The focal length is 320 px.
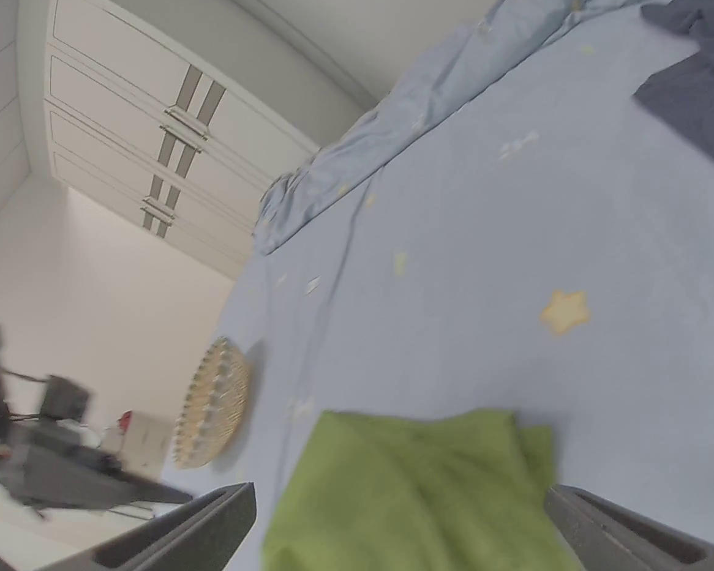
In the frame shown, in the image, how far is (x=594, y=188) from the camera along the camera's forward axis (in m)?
0.22

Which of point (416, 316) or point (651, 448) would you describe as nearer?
point (651, 448)

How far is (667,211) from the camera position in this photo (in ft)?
0.53

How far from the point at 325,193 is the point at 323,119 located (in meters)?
0.77

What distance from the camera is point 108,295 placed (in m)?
2.53

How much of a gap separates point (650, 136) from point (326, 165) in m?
0.76

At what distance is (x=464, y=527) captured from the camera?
0.15 meters

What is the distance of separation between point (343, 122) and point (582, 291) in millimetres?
1512

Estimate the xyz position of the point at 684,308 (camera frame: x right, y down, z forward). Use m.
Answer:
(0.189, 0.005, 0.127)

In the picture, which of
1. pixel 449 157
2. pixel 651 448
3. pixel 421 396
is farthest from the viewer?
pixel 449 157

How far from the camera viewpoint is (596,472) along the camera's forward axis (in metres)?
0.12

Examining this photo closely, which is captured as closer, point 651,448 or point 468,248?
point 651,448

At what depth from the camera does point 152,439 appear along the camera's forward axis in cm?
250.6

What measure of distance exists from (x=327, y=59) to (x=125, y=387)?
314.3 centimetres

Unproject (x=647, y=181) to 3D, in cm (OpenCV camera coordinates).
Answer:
(22.1, -9.1, 18.5)

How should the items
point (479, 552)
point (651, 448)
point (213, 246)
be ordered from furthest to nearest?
point (213, 246) > point (479, 552) > point (651, 448)

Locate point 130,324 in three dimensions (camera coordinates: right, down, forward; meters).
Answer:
(-2.170, 0.299, 2.692)

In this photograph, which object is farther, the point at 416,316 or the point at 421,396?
the point at 416,316

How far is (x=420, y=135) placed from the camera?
1.954 ft

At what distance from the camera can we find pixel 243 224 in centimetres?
189.1

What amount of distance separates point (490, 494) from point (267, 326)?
1.949 ft

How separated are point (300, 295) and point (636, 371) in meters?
0.55

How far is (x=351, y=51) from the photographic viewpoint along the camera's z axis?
138.0 cm
